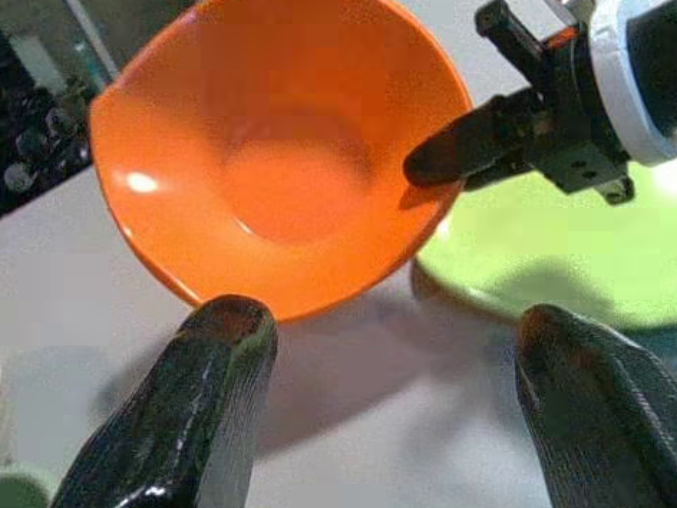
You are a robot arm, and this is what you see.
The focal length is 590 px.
Camera distance of the surface at column 330, row 240? Answer: Around 12.3 inches
Quick sanity check: the surface at column 244, row 213 more than 20 inches out from the camera? (Y/N) Answer: N
Estimate the distance between the camera and the surface at column 233, row 56. Answer: Around 12.3 inches
The surface at column 231, row 79 and the surface at column 204, row 428: which is further from the camera? Answer: The surface at column 231, row 79
What is the true 3D distance from the surface at column 233, row 56 to the surface at column 204, row 428? Answer: Around 11.1 inches
Find out if the surface at column 121, row 165 is farther than 9 inches from the camera
(Y/N) Answer: Y
What distance separates the surface at column 623, row 303 from the camera? Answer: Around 10.5 inches
